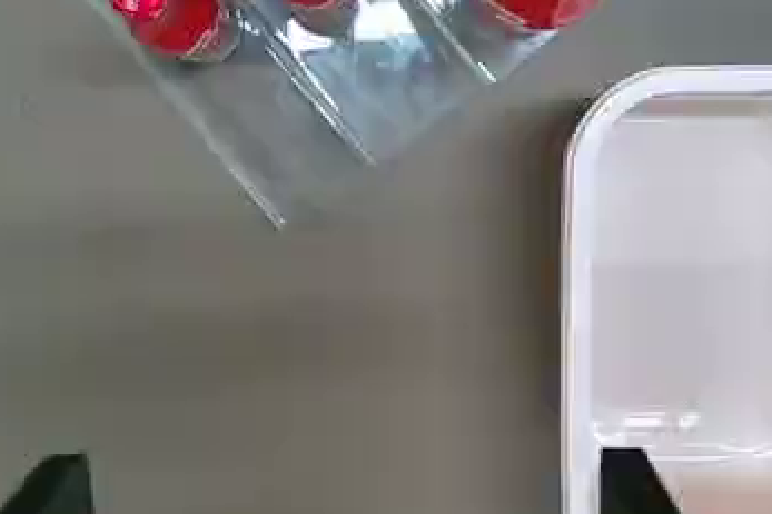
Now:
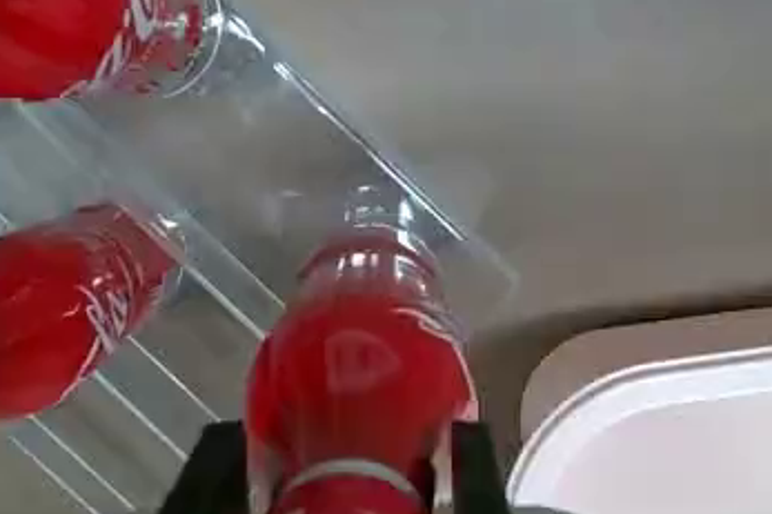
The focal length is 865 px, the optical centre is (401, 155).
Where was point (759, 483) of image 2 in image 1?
[721, 234]
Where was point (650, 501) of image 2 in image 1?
[642, 239]
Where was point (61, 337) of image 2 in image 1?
out of view
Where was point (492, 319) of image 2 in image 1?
[544, 94]
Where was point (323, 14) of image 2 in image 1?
out of view
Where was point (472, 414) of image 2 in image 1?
moved
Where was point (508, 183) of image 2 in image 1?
out of view
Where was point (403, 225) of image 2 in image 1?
hidden
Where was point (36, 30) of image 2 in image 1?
out of view
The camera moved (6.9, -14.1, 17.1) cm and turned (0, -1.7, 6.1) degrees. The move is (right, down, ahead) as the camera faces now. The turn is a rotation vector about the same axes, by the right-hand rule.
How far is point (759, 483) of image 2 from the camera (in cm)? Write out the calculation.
Same point in image 1: (721, 234)
Lens distortion: small
Corrected for the turn = (721, 234) rotated by (0, 1.7, -6.1) degrees = (757, 199)
Disparity in y = 199 - 483 = -284 px
Pixels from centre = 199 - 155 = 44 px
Depth = (focal length × move down - pixels from centre × move ahead) / disparity = (865 × (-14.1) - 44 × 17.1) / (-284) = (-12196.5 - 752.4) / (-284) = -12948.9 / (-284) = 45.6 cm
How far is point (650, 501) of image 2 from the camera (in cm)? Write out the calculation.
Same point in image 1: (642, 239)
Lens distortion: small
Corrected for the turn = (642, 239) rotated by (0, 1.7, -6.1) degrees = (678, 212)
Disparity in y = 212 - 501 = -289 px
Pixels from centre = 212 - 155 = 57 px
Depth = (focal length × move down - pixels from centre × move ahead) / disparity = (865 × (-14.1) - 57 × 17.1) / (-289) = (-12196.5 - 974.7) / (-289) = -13171.2 / (-289) = 45.6 cm
